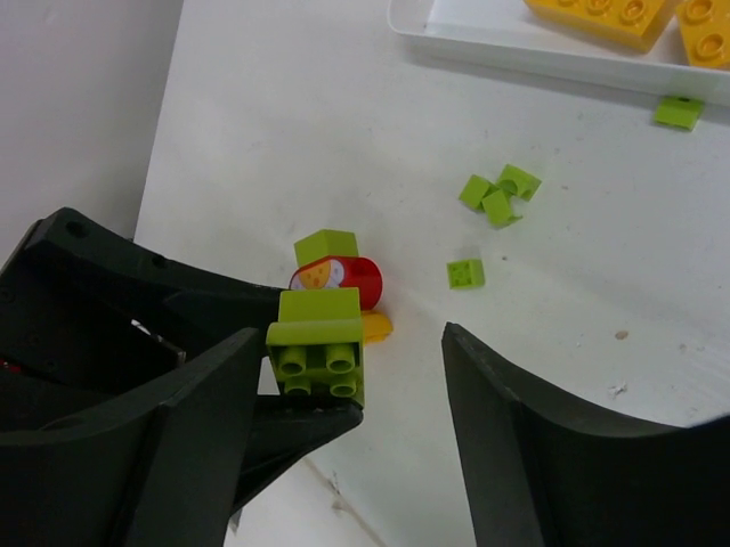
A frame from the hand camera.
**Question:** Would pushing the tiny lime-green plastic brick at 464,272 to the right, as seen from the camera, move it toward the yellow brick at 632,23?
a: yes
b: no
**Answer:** a: yes

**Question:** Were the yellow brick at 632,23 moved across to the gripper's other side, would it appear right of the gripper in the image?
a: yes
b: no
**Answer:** b: no

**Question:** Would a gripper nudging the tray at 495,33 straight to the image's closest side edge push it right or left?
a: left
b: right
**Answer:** b: right

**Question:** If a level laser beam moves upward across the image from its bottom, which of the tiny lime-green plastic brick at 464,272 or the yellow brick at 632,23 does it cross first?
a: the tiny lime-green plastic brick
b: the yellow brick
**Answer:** a: the tiny lime-green plastic brick

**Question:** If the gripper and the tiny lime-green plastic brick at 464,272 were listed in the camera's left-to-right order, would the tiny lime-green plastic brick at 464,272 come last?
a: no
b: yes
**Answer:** b: yes

